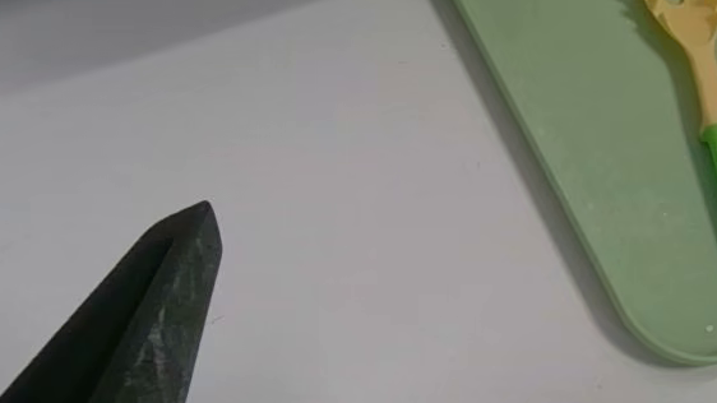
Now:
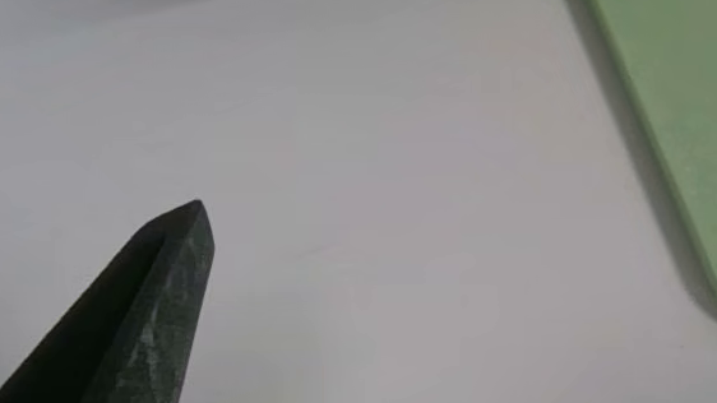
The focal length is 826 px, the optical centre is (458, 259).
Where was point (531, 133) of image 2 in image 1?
[429, 183]
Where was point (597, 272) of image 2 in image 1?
[506, 319]
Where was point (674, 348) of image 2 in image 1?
[590, 390]
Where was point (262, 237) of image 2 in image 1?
hidden
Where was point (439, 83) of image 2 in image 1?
[332, 140]
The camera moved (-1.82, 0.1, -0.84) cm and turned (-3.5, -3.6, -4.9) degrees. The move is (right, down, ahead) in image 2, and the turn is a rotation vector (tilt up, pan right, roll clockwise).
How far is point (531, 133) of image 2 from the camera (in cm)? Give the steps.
In image 1: (429, 183)
Lens distortion: small
Corrected for the turn = (429, 183) rotated by (3.5, 3.6, 4.9) degrees = (490, 132)
Parallax in x = 490 - 531 = -41 px
Pixels from centre = 490 - 458 = 32 px
Depth = (focal length * move right - pixels from centre * move ahead) / parallax = (826 * (-1.82) - 32 * (-0.84)) / (-41) = (-1503.32 - (-26.88)) / (-41) = -1476.44 / (-41) = 36.0 cm
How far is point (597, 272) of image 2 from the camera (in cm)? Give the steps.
In image 1: (506, 319)
Lens distortion: small
Corrected for the turn = (506, 319) rotated by (3.5, 3.6, 4.9) degrees = (555, 275)
Parallax in x = 555 - 597 = -42 px
Pixels from centre = 555 - 458 = 97 px
Depth = (focal length * move right - pixels from centre * move ahead) / parallax = (826 * (-1.82) - 97 * (-0.84)) / (-42) = (-1503.32 - (-81.48)) / (-42) = -1421.84 / (-42) = 33.9 cm
